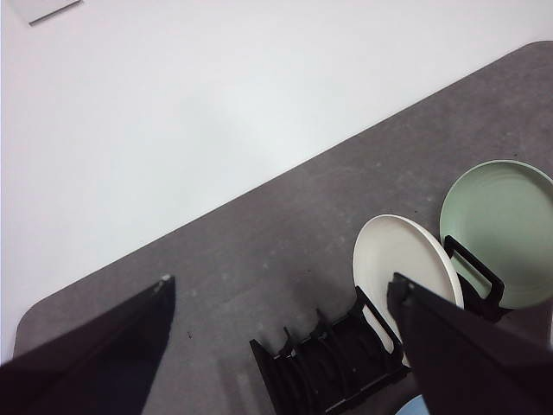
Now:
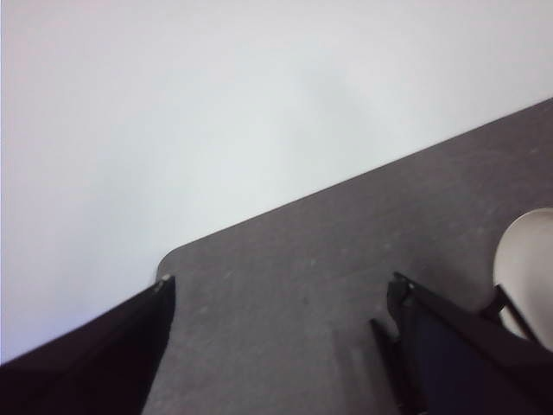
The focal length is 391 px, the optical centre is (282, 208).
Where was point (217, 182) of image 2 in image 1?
[80, 222]
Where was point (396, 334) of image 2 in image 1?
[278, 349]
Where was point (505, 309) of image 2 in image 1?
[365, 307]
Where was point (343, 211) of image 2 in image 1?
[221, 236]
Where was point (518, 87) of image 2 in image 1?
[360, 110]
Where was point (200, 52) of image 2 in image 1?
[43, 86]
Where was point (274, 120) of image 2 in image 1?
[137, 152]
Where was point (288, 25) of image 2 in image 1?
[139, 57]
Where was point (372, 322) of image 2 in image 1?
[253, 343]
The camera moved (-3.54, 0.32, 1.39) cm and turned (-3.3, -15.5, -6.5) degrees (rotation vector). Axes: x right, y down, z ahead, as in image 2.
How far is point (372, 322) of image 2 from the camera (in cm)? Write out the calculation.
Match in image 1: (253, 343)
Lens distortion: small
With the camera's turn undone = (253, 343) rotated by (3.3, 15.5, 6.5) degrees = (345, 321)
Parallax in x = 345 - 372 = -27 px
Pixels from centre = 345 - 282 = 63 px
Depth = (focal length * move right - pixels from centre * move ahead) / parallax = (391 * (-3.54) - 63 * 1.39) / (-27) = (-1384.14 - 87.57) / (-27) = -1471.71 / (-27) = 54.5 cm
